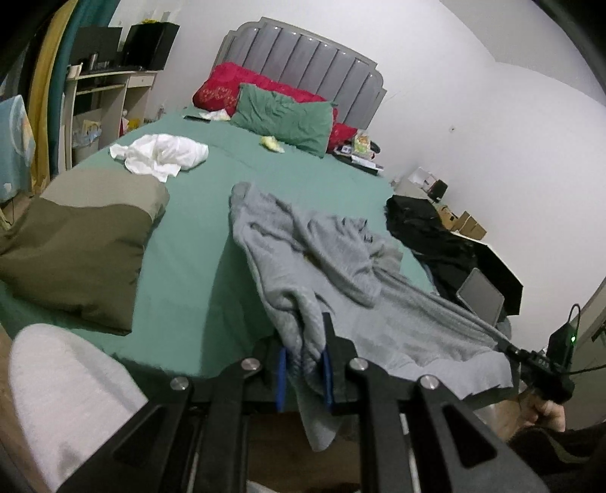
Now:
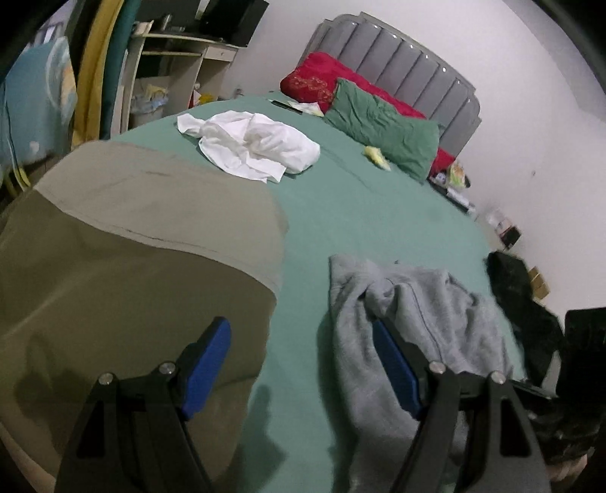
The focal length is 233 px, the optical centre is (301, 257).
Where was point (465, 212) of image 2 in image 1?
[375, 174]
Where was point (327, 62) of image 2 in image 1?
[231, 71]
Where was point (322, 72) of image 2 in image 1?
[227, 81]
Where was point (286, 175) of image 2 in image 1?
[181, 171]
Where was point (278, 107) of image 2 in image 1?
[189, 121]
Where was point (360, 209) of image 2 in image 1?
[237, 182]
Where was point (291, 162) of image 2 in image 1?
[183, 162]
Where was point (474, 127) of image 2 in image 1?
[379, 99]
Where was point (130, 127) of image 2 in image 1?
[74, 160]
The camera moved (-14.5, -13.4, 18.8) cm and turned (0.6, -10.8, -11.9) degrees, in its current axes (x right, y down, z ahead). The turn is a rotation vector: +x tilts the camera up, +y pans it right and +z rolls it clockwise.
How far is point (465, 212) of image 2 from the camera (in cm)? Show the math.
Match in image 1: (375, 174)
Lens distortion: too large to triangulate
Estimated depth ≈ 118.9 cm
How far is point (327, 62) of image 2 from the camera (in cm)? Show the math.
Match in image 1: (231, 71)
Lens distortion: too large to triangulate
Estimated depth ≈ 104.2 cm
